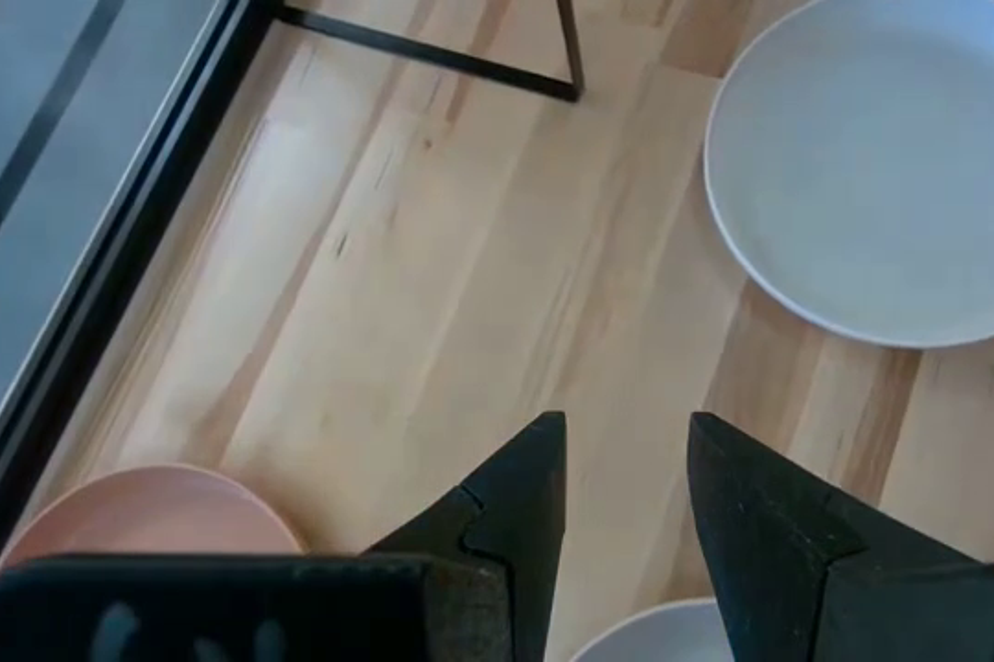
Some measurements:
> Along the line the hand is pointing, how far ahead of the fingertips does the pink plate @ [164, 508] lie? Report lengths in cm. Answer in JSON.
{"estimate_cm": 16.0}
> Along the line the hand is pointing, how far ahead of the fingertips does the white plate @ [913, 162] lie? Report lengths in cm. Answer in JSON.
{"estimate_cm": 21.5}
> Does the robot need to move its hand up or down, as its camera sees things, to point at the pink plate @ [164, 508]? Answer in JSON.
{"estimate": "down"}
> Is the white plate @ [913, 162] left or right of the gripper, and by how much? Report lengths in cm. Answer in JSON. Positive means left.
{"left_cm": -15.8}
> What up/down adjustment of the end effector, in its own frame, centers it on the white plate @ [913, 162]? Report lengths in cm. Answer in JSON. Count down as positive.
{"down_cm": -3.6}
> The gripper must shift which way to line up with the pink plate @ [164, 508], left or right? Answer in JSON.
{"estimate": "left"}
